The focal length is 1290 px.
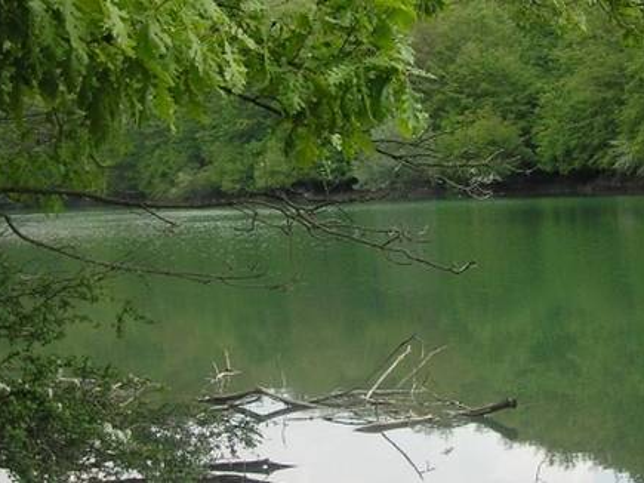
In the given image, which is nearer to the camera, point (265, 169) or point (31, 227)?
point (265, 169)

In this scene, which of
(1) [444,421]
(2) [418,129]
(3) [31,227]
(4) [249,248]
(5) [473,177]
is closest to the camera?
(2) [418,129]

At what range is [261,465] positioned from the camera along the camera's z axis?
8.41 m

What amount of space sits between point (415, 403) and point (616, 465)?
87.0 inches

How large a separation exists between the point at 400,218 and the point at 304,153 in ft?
118

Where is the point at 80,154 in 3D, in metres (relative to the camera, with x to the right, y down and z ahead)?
(-0.82, -0.29, 4.45)

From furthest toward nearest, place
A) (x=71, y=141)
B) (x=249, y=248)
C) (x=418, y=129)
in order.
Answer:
1. (x=249, y=248)
2. (x=71, y=141)
3. (x=418, y=129)

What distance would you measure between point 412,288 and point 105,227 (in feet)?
70.1

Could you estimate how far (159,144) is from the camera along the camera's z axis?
6110 centimetres

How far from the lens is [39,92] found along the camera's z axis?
3202mm

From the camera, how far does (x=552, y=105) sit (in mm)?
58105

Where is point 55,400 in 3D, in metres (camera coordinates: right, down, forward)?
(-1.15, 0.69, 5.69)

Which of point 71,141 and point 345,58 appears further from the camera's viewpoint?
point 71,141

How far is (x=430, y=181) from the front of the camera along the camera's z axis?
681cm

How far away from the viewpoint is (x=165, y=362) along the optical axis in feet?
47.1

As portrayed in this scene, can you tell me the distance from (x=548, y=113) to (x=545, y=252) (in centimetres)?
3272

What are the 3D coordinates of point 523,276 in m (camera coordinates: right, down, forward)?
(3.45, 0.60, 21.93)

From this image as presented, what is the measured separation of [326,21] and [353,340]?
39.3 feet

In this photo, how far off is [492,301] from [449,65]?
19045 millimetres

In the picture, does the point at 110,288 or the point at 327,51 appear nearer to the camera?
the point at 327,51

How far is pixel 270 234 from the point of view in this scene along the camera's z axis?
116ft

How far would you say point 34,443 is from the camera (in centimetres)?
551

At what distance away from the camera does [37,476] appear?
5.41m
